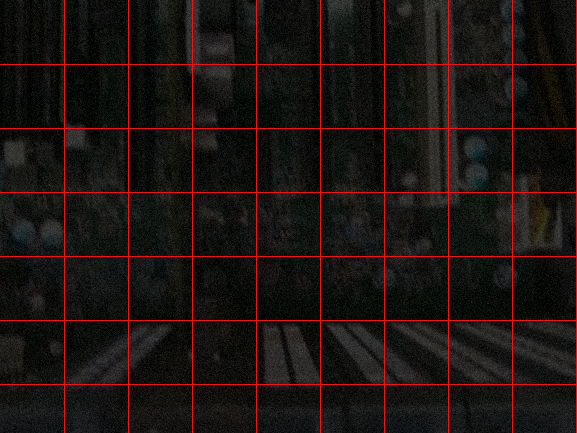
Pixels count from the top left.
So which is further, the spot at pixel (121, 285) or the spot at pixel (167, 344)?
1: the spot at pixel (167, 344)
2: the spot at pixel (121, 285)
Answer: 2
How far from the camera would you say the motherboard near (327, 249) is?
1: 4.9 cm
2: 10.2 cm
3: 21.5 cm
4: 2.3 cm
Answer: 3
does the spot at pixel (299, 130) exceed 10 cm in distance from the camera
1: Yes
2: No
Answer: 1
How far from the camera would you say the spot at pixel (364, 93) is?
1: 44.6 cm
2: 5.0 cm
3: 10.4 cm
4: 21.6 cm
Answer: 4
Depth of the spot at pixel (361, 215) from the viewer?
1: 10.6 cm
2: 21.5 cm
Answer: 2
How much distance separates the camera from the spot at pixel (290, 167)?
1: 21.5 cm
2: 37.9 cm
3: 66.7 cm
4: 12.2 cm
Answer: 1
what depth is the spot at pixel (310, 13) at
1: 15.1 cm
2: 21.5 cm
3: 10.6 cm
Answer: 2
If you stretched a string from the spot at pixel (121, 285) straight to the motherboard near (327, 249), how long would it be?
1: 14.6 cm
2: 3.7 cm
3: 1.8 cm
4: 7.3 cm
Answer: 4
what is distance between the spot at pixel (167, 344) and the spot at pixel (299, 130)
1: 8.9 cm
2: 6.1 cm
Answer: 1
